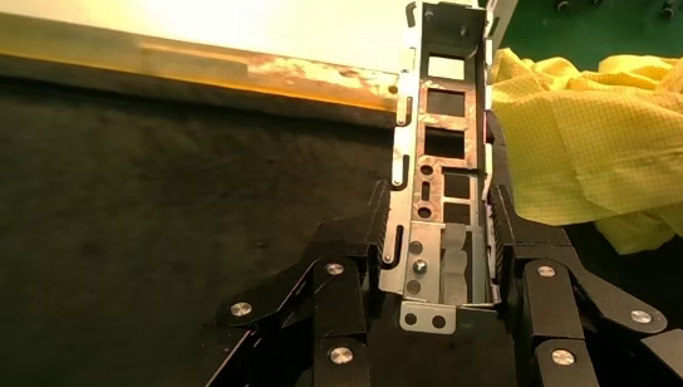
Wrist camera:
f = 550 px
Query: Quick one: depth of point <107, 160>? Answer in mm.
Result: About 401 millimeters.
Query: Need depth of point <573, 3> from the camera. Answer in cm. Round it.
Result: About 217 centimeters.
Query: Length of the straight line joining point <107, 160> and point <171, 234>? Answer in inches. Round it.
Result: About 3 inches.
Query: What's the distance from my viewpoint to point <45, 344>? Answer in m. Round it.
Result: About 0.32 meters.
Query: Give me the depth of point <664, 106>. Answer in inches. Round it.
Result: About 19 inches.
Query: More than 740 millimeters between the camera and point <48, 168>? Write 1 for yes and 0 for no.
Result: 0
